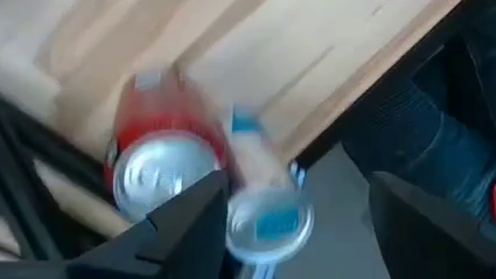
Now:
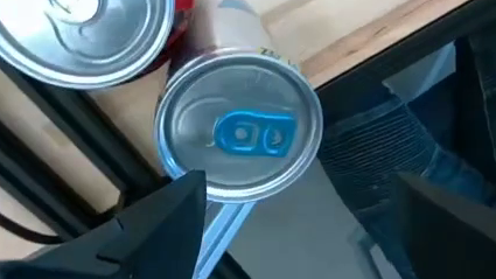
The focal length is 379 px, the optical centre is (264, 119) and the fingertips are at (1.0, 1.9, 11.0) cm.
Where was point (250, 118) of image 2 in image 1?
[272, 217]
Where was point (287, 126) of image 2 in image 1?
[293, 215]
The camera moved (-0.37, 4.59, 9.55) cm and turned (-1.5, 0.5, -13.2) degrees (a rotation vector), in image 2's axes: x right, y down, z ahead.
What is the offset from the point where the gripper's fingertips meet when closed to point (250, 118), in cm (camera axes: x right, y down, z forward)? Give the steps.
Match in image 1: (272, 217)
Lens distortion: small
With the camera's turn undone = (272, 217) rotated by (1.5, -0.5, 13.2) degrees = (247, 205)
Parallax in y = 205 - 118 = 87 px
Pixels from centre = 205 - 119 = 86 px
Depth = (focal length · move down - pixels from centre · move ahead) / parallax = (379 · 4.59 - 86 · 9.55) / 87 = (1739.61 - 821.3) / 87 = 918.31 / 87 = 10.6 cm
Right of the camera = (x - centre x) · depth / focal length = (250 - 264) · 10.6 / 379 = -0.4 cm
Down from the camera = (y - centre y) · depth / focal length = (118 - 119) · 10.6 / 379 = 0.0 cm
Offset = (right, down, depth) - fingertips = (-0.4, 0.0, 10.6) - (1.0, 1.9, 11.0) = (-1.4, -1.9, -0.4) cm
Would the fingertips close on that exact spot? no
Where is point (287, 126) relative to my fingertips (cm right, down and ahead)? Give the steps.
Match in image 1: (293, 215)
Lens distortion: small
With the camera's turn undone = (293, 215) rotated by (1.5, -0.5, 13.2) degrees = (268, 208)
Parallax in y = 208 - 126 = 82 px
Pixels from centre = 208 - 119 = 89 px
Depth = (focal length · move down - pixels from centre · move ahead) / parallax = (379 · 4.59 - 89 · 9.55) / 82 = (1739.61 - 849.95) / 82 = 889.66 / 82 = 10.8 cm
Right of the camera = (x - centre x) · depth / focal length = (287 - 264) · 10.8 / 379 = 0.7 cm
Down from the camera = (y - centre y) · depth / focal length = (126 - 119) · 10.8 / 379 = 0.2 cm
Offset = (right, down, depth) - fingertips = (0.7, 0.2, 10.8) - (1.0, 1.9, 11.0) = (-0.3, -1.7, -0.2) cm
Would the fingertips close on that exact spot? maybe
